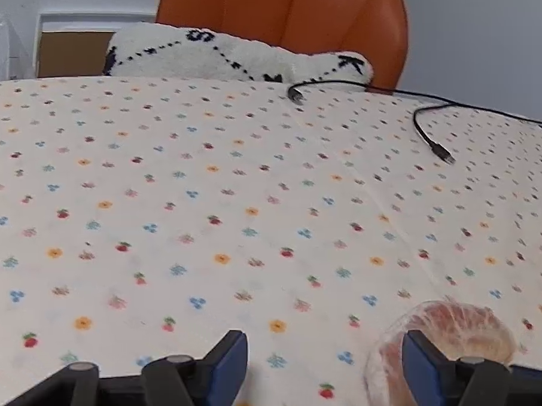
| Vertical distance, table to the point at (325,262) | 0.0 centimetres |
